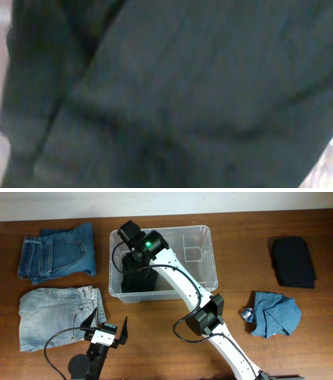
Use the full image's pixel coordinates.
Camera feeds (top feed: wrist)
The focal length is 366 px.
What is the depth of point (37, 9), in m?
0.190
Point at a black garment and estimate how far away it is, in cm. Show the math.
Position in the image: (184, 108)
Endpoints: (0, 123), (297, 186)
Size in the image = sqrt((297 - 0)^2 + (186 - 123)^2) = 304 px
Real size: about 16.4 cm
Depth = focal length * real size / size in the image = 366 * 16.4 / 304 = 19.7 cm
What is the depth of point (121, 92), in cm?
18.8
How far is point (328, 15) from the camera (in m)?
0.167
